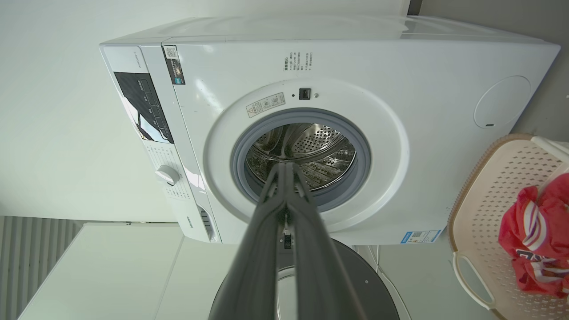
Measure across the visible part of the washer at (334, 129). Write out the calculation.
Real span ≈ 81.9 cm
Edges: (134, 127), (508, 132)
Apparent span = √((508 - 134)² + (132 - 127)²) = 374 px
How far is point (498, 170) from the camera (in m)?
0.409
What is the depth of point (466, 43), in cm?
35.6
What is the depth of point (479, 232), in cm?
47.3
